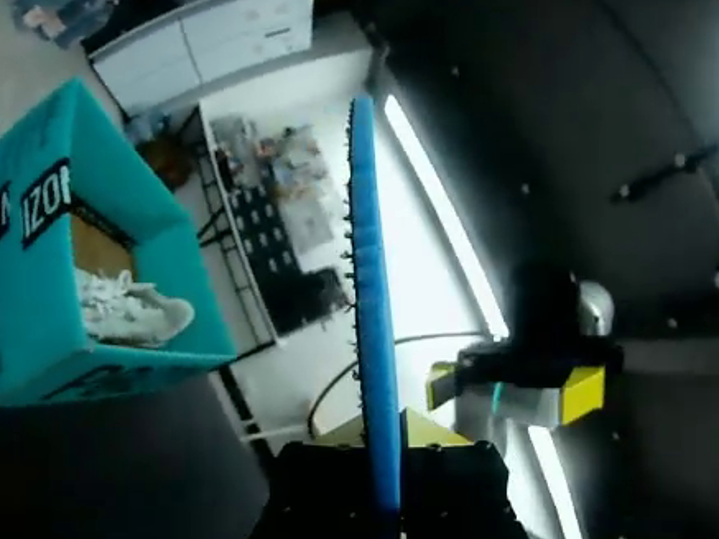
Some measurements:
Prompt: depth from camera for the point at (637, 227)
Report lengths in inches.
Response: approximately 73.5 inches

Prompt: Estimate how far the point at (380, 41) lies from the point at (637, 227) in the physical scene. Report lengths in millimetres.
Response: approximately 2969 millimetres

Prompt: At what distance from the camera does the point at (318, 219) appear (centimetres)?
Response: approximately 289.4 centimetres

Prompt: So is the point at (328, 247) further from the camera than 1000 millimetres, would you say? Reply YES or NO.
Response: YES

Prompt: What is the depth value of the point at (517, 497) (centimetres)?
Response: approximately 286.3 centimetres

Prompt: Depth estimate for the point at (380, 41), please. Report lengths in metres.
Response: approximately 3.053 metres

